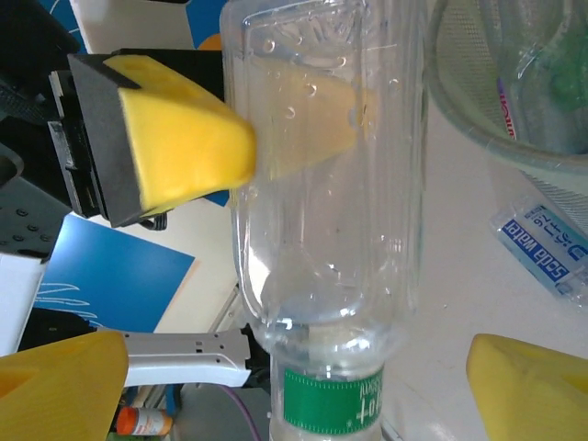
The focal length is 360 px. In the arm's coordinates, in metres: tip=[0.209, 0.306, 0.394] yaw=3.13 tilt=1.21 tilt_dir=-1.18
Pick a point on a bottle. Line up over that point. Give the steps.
Bottle: at (300, 220)
Spot straight below the gripper: (339, 359)
Error right in the picture ≈ 0.010 m (measured parallel to the ground, though from here the point appears left of the landing spot)
Error up in the picture ≈ 0.031 m
Picture right, in the arm's axes = (cos(yaw), sin(yaw)) = (cos(3.13), sin(3.13)) = (-1.000, 0.012)
Picture up, in the arm's axes = (-sin(yaw), cos(yaw)) = (-0.012, -1.000)
Move = error right · picture right + error up · picture up = 0.010 · (-1.000, 0.012) + 0.031 · (-0.012, -1.000) = (-0.010, -0.031) m
New position = tip + move = (0.209, 0.306) + (-0.010, -0.031) = (0.199, 0.275) m
Length of the move = √((-0.010)² + (-0.031)²) = 0.033 m
Lined up to begin with (within 0.02 m)? 0.033 ≥ 0.02, so no
